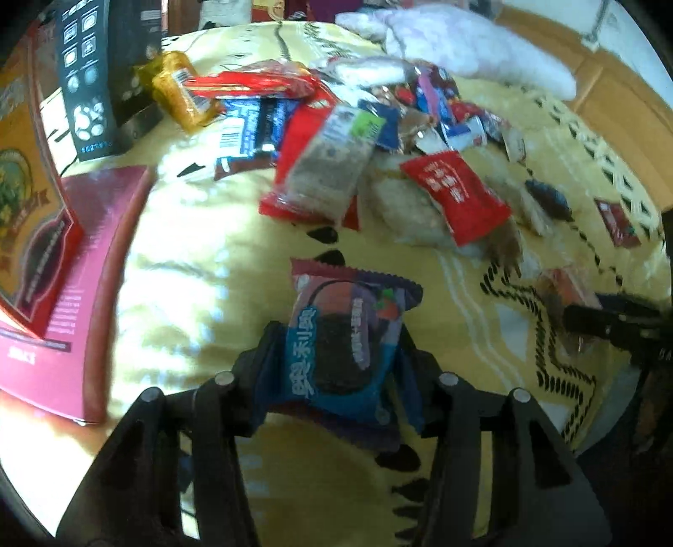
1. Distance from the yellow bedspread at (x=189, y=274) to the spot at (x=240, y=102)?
4.9 inches
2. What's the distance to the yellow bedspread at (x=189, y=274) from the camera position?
4.7 inches
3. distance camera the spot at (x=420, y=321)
4.9 inches
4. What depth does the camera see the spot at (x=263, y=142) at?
6.2 inches
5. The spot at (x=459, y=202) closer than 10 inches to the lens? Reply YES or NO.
YES
